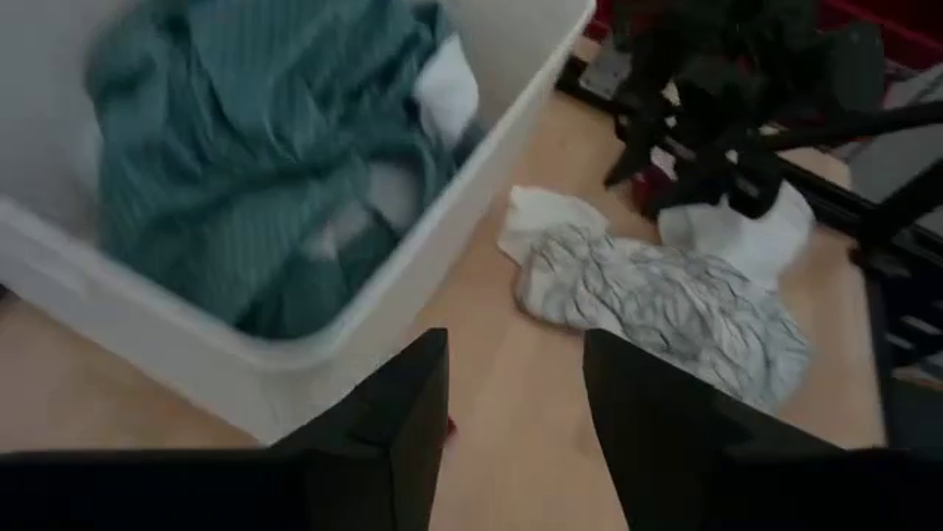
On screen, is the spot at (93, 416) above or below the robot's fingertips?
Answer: below
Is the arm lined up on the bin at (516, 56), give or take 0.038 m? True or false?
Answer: false
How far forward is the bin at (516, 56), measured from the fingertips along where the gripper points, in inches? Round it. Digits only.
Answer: 15
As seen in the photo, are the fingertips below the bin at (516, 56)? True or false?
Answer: true
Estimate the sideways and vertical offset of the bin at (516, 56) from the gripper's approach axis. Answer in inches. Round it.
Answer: 1 to the right / 4 up
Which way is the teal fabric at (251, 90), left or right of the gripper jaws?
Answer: left
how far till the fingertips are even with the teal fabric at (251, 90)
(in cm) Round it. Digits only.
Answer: 21
